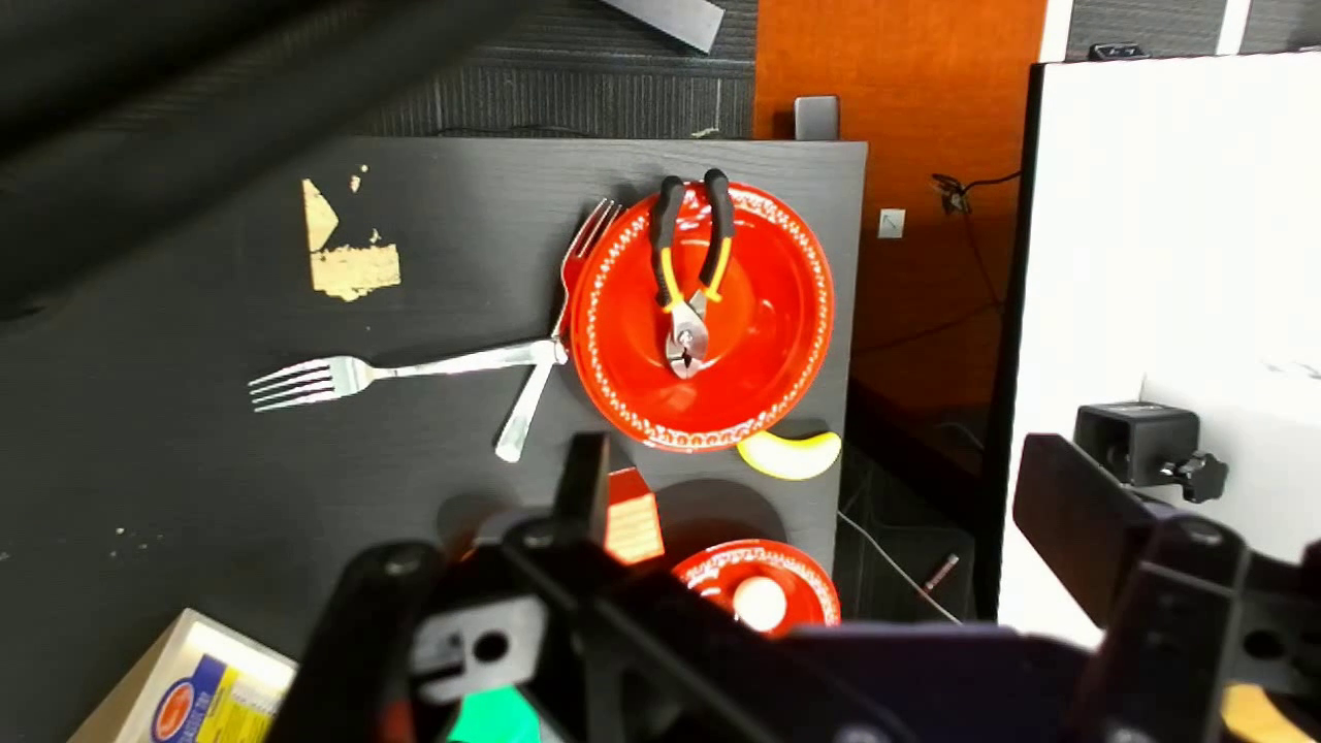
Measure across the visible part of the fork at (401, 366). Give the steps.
Actual size ≈ 19.2 cm
Opposite edges: (248, 391), (557, 342)
Size in pixels = √((557 - 248)² + (391 - 342)²) = 313 px
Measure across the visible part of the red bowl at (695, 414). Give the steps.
Actual size ≈ 18.0 cm
Opposite edges: (570, 341), (833, 299)
Size in pixels = √((833 - 570)² + (341 - 299)²) = 266 px
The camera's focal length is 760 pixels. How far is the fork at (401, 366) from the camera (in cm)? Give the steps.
Depth = focal length × actual size / size in pixels = 760 × 19.2 / 313 = 46.6 cm
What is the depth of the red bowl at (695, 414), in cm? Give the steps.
Depth = focal length × actual size / size in pixels = 760 × 18.0 / 266 = 51.4 cm
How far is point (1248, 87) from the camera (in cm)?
73.8
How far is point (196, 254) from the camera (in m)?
0.437
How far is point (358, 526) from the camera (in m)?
0.513
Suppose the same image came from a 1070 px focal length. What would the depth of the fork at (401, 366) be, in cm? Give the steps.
Depth = focal length × actual size / size in pixels = 1070 × 19.2 / 313 = 65.6 cm
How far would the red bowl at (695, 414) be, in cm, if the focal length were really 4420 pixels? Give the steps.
Depth = focal length × actual size / size in pixels = 4420 × 18.0 / 266 = 299.1 cm
